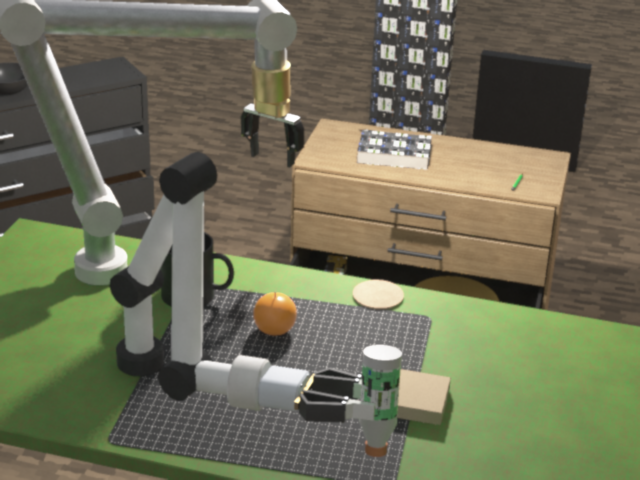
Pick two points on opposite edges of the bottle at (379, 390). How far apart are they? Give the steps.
Actual size: about 15.3 cm
Edge pixels: (375, 456), (383, 345)
Size in the image = sqrt((383 - 375)^2 + (456 - 345)^2) = 111 px
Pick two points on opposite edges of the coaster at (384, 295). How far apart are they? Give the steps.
Actual size: about 8.4 cm
Edge pixels: (353, 295), (403, 295)
Size in the image = 403 - 353 = 50 px
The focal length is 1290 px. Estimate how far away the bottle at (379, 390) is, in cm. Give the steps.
Depth = focal length * actual size / size in the image = 1290 * 15.3 / 111 = 177.8 cm
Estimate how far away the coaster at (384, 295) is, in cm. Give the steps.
Depth = focal length * actual size / size in the image = 1290 * 8.4 / 50 = 216.7 cm
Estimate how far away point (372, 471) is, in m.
1.793
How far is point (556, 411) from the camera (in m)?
1.926
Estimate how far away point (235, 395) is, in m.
1.756
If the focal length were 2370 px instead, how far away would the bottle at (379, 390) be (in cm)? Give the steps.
Depth = focal length * actual size / size in the image = 2370 * 15.3 / 111 = 326.7 cm
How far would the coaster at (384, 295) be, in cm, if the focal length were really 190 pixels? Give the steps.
Depth = focal length * actual size / size in the image = 190 * 8.4 / 50 = 31.9 cm
